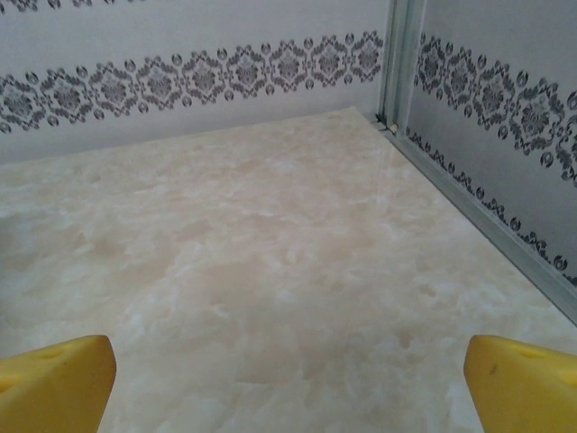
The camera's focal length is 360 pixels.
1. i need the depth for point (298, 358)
About 23.7 cm.
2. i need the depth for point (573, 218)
About 31.2 cm.
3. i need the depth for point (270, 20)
About 46.2 cm.
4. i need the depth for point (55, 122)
About 47.4 cm.
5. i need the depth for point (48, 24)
About 41.2 cm.
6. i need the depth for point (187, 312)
About 27.1 cm.
